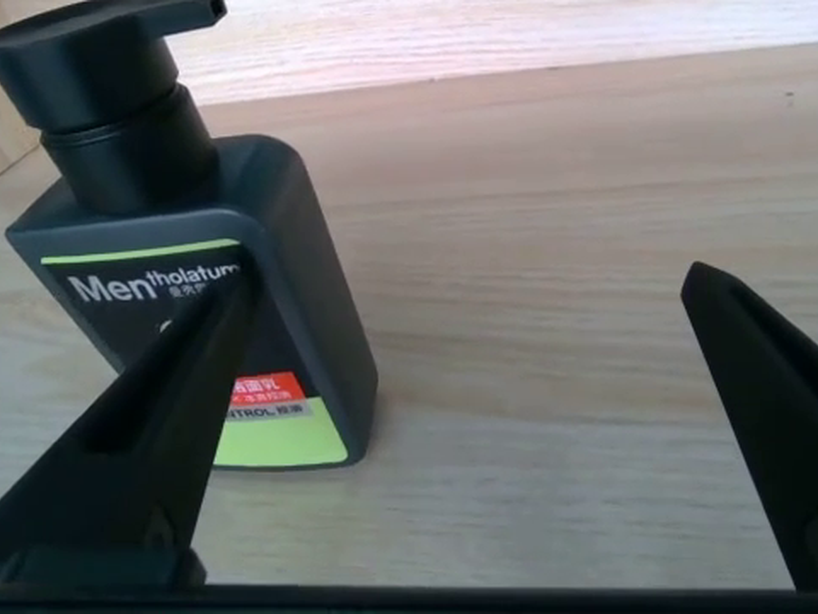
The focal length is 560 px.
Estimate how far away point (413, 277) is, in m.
0.246
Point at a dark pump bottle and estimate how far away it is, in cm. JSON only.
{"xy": [179, 210], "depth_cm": 11.9}
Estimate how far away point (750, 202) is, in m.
0.240
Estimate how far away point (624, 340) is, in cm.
20.0
